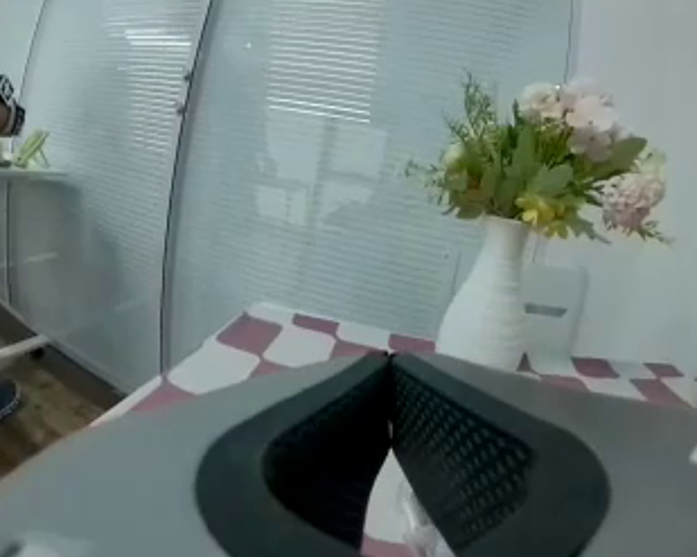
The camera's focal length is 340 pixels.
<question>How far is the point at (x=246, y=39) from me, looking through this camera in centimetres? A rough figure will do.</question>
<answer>82 centimeters</answer>
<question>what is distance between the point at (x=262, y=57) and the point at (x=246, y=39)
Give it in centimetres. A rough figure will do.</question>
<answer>9 centimeters</answer>
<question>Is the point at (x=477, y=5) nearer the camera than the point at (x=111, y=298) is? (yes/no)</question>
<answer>Yes</answer>
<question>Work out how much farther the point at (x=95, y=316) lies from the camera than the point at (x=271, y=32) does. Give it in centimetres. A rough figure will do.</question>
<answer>42 centimeters</answer>
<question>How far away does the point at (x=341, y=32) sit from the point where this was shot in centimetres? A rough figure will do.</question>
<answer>76 centimeters</answer>
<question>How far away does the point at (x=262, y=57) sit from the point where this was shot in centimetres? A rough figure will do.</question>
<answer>83 centimeters</answer>
